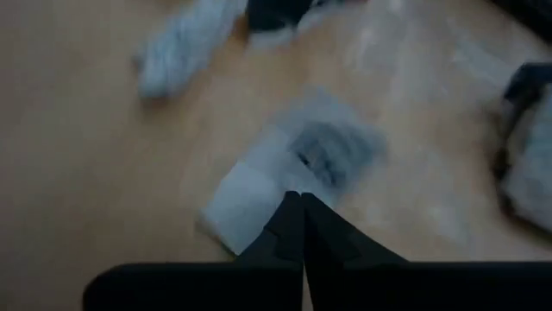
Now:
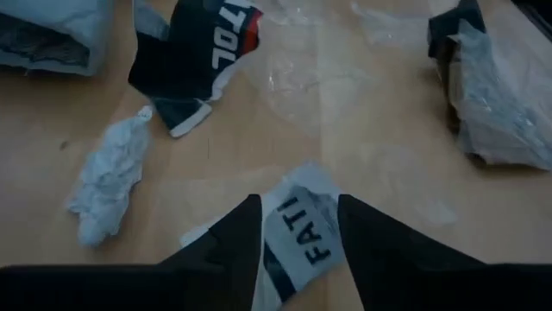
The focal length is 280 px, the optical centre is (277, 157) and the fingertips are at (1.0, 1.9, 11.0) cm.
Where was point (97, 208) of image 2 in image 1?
[169, 59]
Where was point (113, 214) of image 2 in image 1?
[177, 75]
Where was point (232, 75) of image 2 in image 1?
[326, 16]
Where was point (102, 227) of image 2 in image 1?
[166, 81]
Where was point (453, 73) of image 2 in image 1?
[524, 121]
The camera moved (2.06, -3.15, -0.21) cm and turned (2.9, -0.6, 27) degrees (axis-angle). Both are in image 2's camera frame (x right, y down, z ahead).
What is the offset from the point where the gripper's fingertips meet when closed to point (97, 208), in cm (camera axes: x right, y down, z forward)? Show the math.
Same point in image 1: (169, 59)
Lens distortion: small
Corrected for the turn = (169, 59) rotated by (-2.9, 0.6, -27) degrees = (145, 132)
Disparity in y = 132 - 208 = -76 px
Pixels from centre = 132 - 157 = -25 px
Depth = (focal length * move down - pixels from centre * move ahead) / disparity = (280 * (-3.15) - (-25) * (-0.21)) / (-76) = (-882 - 5.25) / (-76) = -887.25 / (-76) = 11.7 cm
Right of the camera = (x - centre x) * depth / focal length = (97 - 277) * 11.7 / 280 = -7.5 cm
Down from the camera = (y - centre y) * depth / focal length = (208 - 157) * 11.7 / 280 = 2.1 cm
Offset = (right, down, depth) - fingertips = (-7.5, 2.1, 11.7) - (1.0, 1.9, 11.0) = (-8.5, 0.2, 0.7) cm
Between the fingers? no
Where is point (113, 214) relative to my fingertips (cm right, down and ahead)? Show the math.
Same point in image 1: (177, 75)
Lens distortion: small
Corrected for the turn = (177, 75) rotated by (-2.9, 0.6, -27) degrees = (158, 143)
Disparity in y = 143 - 214 = -71 px
Pixels from centre = 143 - 157 = -14 px
Depth = (focal length * move down - pixels from centre * move ahead) / disparity = (280 * (-3.15) - (-14) * (-0.21)) / (-71) = (-882 - 2.94) / (-71) = -884.94 / (-71) = 12.5 cm
Right of the camera = (x - centre x) * depth / focal length = (113 - 277) * 12.5 / 280 = -7.3 cm
Down from the camera = (y - centre y) * depth / focal length = (214 - 157) * 12.5 / 280 = 2.5 cm
Offset = (right, down, depth) - fingertips = (-7.3, 2.5, 12.5) - (1.0, 1.9, 11.0) = (-8.3, 0.6, 1.5) cm
Between the fingers? no
